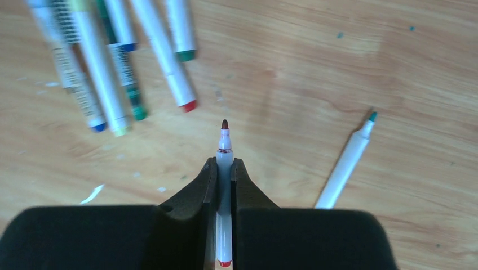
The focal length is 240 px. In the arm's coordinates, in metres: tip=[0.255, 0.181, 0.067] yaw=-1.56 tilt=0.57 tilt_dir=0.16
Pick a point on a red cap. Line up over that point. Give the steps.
Red cap: at (188, 107)
Spot straight below the gripper: (235, 139)
Offset right in the picture ≈ -0.035 m
Offset up in the picture ≈ 0.026 m
Picture right, in the arm's axes = (cos(yaw), sin(yaw)) = (cos(-1.56), sin(-1.56)) = (0.011, -1.000)
Picture up, in the arm's axes = (-sin(yaw), cos(yaw)) = (1.000, 0.011)
Move = offset right × picture right + offset up × picture up = -0.035 × (0.011, -1.000) + 0.026 × (1.000, 0.011) = (0.026, 0.035) m
Target = tip + move = (0.255, 0.181) + (0.026, 0.035) = (0.281, 0.216) m
Length of the move = √(0.026² + 0.035²) = 0.044 m
Lined up before moving (within 0.02 m)? 0.044 ≥ 0.02, so no
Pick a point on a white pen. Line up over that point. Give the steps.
White pen: at (359, 140)
Spot straight below the gripper: (235, 139)
Offset right in the picture ≈ 0.094 m
Offset up in the picture ≈ 0.004 m
Picture right, in the arm's axes = (cos(yaw), sin(yaw)) = (cos(-1.56), sin(-1.56)) = (0.011, -1.000)
Picture up, in the arm's axes = (-sin(yaw), cos(yaw)) = (1.000, 0.011)
Move = offset right × picture right + offset up × picture up = 0.094 × (0.011, -1.000) + 0.004 × (1.000, 0.011) = (0.005, -0.094) m
Target = tip + move = (0.255, 0.181) + (0.005, -0.094) = (0.260, 0.087) m
Length of the move = √(0.005² + (-0.094)²) = 0.094 m
Lined up before moving (within 0.02 m)? 0.094 ≥ 0.02, so no
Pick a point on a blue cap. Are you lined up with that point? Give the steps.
Blue cap: at (100, 127)
Spot straight below the gripper: (235, 139)
Offset right in the picture ≈ -0.110 m
Offset up in the picture ≈ 0.008 m
Picture right, in the arm's axes = (cos(yaw), sin(yaw)) = (cos(-1.56), sin(-1.56)) = (0.011, -1.000)
Picture up, in the arm's axes = (-sin(yaw), cos(yaw)) = (1.000, 0.011)
Move = offset right × picture right + offset up × picture up = -0.110 × (0.011, -1.000) + 0.008 × (1.000, 0.011) = (0.007, 0.110) m
Target = tip + move = (0.255, 0.181) + (0.007, 0.110) = (0.262, 0.291) m
Length of the move = √(0.007² + 0.110²) = 0.110 m
Lined up (within 0.02 m)? 0.110 ≥ 0.02, so no
